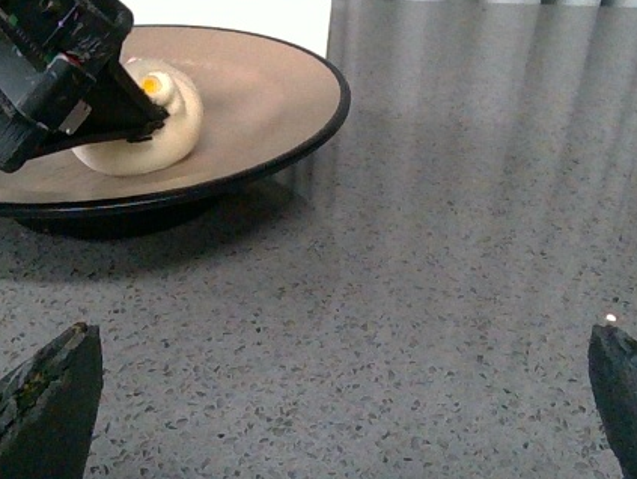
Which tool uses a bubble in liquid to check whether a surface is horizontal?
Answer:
A spirit level
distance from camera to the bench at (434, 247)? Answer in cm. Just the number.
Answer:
25.9
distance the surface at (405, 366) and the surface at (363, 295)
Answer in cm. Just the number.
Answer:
3.8
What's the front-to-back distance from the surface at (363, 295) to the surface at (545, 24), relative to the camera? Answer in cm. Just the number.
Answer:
38.8
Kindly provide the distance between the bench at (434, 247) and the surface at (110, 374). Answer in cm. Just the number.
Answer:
14.0
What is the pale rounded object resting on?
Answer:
It is resting on the round dish.
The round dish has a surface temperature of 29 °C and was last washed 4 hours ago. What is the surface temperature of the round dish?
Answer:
The surface temperature of the round dish is 29 °C.
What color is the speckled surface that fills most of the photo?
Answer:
The speckled surface is gray.
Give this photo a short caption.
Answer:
Dish on a speckled countertop
